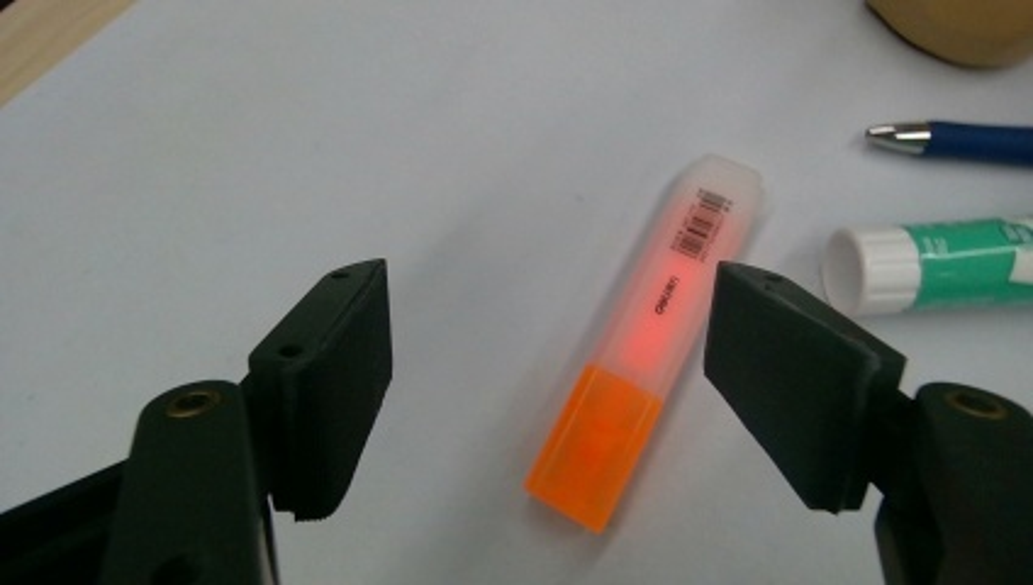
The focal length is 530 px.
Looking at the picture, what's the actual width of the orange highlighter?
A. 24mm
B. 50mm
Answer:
A. 24mm
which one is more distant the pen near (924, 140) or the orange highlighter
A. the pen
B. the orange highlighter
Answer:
A. the pen
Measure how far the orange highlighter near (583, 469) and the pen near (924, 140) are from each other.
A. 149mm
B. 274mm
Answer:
A. 149mm
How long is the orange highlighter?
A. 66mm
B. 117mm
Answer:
B. 117mm
